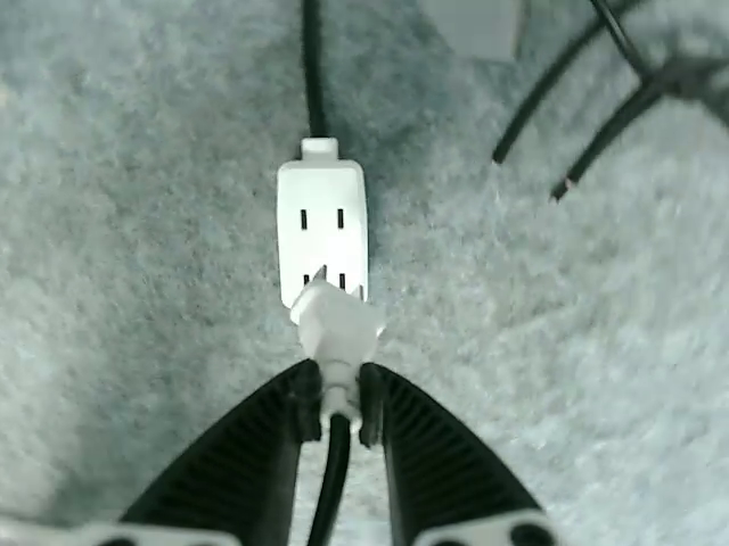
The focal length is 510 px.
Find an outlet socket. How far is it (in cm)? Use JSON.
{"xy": [322, 216], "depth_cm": 16.4}
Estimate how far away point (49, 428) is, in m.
0.19
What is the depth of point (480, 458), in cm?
9.3
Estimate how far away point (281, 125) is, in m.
0.17
